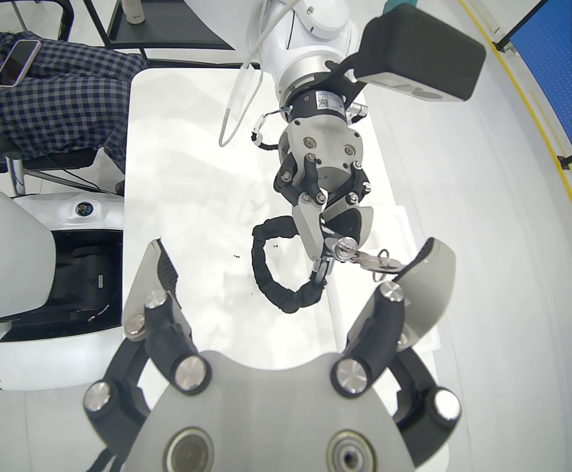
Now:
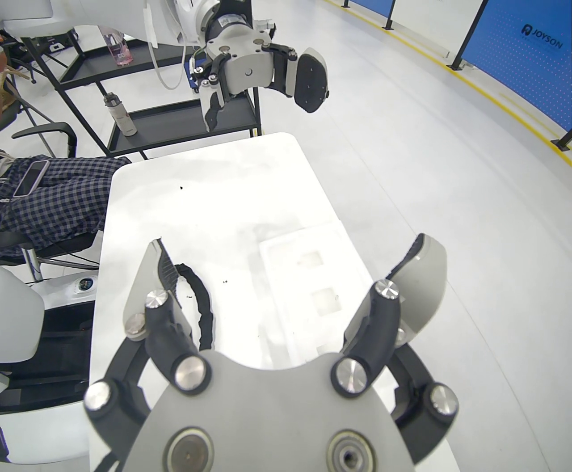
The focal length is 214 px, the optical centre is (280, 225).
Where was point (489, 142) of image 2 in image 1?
[506, 139]
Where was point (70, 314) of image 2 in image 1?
[65, 240]
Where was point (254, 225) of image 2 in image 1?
hidden
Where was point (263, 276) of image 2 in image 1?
hidden
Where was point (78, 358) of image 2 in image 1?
[77, 287]
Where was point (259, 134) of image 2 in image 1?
hidden
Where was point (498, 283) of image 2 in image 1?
[471, 273]
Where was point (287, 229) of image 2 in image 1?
hidden
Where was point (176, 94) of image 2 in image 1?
out of view
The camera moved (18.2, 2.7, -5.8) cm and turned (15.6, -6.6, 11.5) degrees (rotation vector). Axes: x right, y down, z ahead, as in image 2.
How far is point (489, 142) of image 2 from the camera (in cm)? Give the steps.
In image 1: (506, 139)
Lens distortion: too large to triangulate
Depth by eye ≈ 153.0 cm
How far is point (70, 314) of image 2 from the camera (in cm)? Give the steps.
In image 1: (65, 240)
Lens distortion: too large to triangulate
Depth by eye ≈ 68.0 cm
